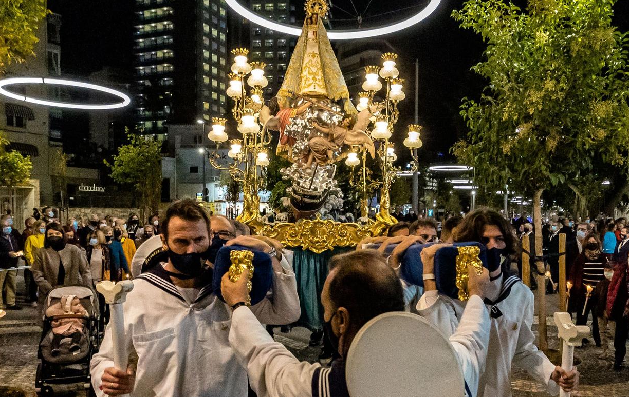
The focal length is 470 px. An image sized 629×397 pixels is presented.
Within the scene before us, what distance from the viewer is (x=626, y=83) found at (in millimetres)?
7020

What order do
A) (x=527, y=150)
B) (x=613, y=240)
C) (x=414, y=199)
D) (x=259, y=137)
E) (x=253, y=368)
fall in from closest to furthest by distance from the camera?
(x=253, y=368) < (x=527, y=150) < (x=259, y=137) < (x=613, y=240) < (x=414, y=199)

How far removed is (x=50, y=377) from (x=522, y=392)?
19.5 feet

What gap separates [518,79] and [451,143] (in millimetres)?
23455

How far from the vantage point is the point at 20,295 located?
1346 cm

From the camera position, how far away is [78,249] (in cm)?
708

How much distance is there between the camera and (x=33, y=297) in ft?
39.9

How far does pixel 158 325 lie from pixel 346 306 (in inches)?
53.8

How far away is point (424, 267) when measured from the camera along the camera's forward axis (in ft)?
8.64

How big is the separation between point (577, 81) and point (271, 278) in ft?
20.6

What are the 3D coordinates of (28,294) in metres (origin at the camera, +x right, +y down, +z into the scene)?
(-7.62, 2.57, 12.57)

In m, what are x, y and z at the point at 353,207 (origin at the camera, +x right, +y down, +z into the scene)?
(0.97, 0.24, 11.81)

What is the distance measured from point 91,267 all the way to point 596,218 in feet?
77.9

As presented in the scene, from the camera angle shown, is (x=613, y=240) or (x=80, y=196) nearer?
(x=613, y=240)

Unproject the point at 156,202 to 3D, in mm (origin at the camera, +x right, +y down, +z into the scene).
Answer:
(-14615, 364, 43907)

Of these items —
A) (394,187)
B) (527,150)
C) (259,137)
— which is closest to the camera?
(527,150)

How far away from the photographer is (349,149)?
8870 millimetres

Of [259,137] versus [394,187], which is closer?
[259,137]

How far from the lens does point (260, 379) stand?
168cm

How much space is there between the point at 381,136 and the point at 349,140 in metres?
0.58

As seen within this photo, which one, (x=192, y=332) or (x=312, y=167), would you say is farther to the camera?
(x=312, y=167)

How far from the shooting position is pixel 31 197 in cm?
2816

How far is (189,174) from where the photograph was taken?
61667 millimetres
